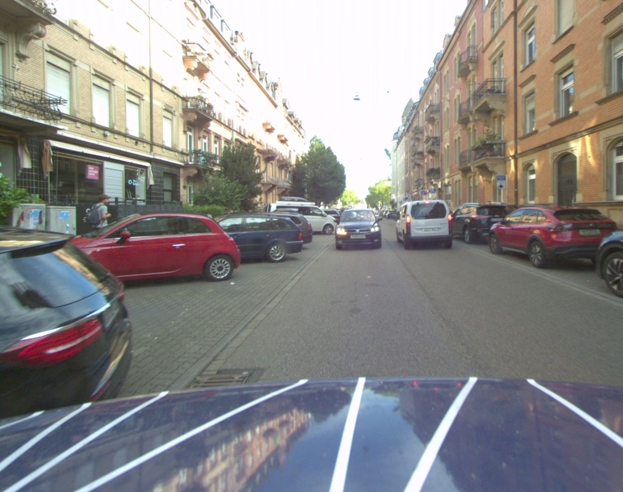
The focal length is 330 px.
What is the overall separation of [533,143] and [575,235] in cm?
972

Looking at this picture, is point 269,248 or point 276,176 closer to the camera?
point 269,248

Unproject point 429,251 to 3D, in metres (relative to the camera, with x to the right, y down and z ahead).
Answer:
(4.50, 0.23, 11.93)

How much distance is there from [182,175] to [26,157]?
10273 mm

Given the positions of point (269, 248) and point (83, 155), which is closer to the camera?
point (269, 248)

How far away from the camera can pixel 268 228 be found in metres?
10.5

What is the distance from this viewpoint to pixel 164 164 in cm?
2078

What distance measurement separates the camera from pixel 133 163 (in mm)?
18176

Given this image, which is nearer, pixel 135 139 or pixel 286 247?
pixel 286 247

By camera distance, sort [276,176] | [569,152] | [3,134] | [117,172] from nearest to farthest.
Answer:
[569,152]
[3,134]
[117,172]
[276,176]

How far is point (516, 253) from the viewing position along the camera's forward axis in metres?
8.44

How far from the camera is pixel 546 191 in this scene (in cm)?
1281

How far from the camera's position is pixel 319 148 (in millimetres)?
51689

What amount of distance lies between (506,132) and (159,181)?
1990cm

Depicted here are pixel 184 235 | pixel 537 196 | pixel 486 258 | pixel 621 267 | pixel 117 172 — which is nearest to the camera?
pixel 621 267

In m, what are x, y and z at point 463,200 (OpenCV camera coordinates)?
(12.28, -3.63, 24.70)

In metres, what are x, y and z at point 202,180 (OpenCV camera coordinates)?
(-7.68, -4.81, 25.00)

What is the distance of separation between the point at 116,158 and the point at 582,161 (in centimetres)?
2019

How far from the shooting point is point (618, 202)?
29.9ft

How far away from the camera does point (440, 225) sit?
1129 centimetres

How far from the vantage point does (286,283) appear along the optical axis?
800cm

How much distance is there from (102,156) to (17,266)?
53.6ft

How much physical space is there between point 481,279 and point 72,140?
52.5ft
